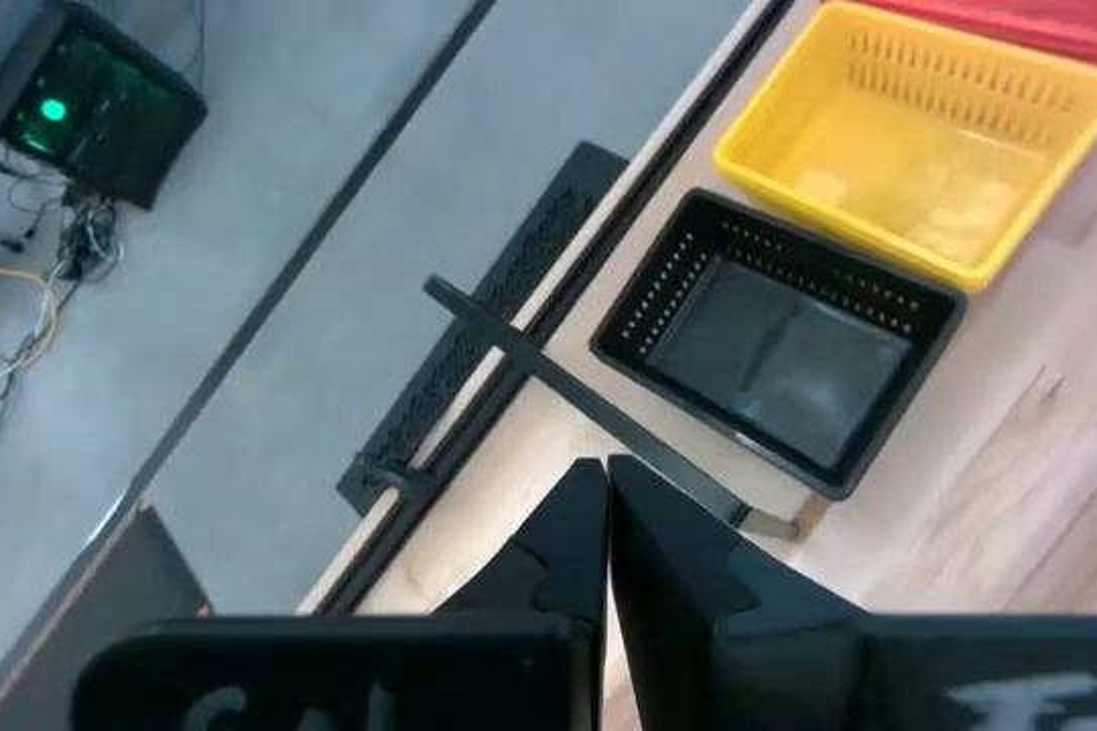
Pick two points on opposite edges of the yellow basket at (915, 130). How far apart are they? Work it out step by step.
Actual size ~ 15.2 cm
Edges: (775, 70), (1056, 188)
Size in the image = sqrt((1056 - 775)**2 + (188 - 70)**2) = 305 px
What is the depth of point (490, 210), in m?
1.731
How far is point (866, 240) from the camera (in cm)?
33.0
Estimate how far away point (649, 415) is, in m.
0.444
